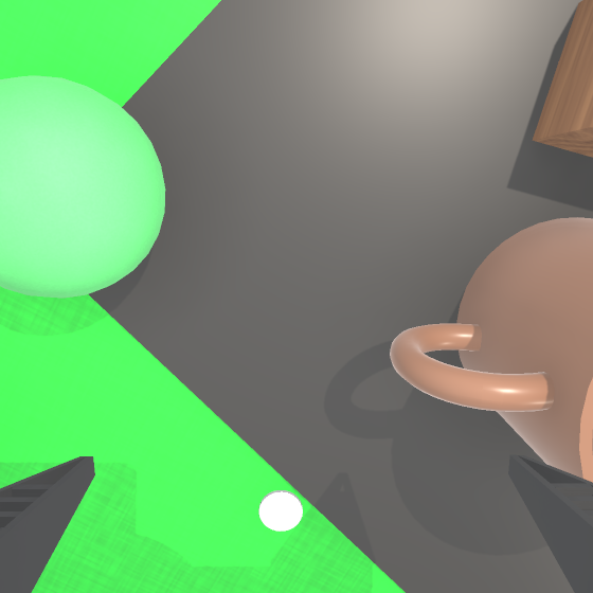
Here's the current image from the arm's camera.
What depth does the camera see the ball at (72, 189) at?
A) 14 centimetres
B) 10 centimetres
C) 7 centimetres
A)

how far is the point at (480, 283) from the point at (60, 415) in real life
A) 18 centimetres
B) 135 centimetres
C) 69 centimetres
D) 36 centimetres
A)

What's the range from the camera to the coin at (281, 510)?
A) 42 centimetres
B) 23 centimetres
B)

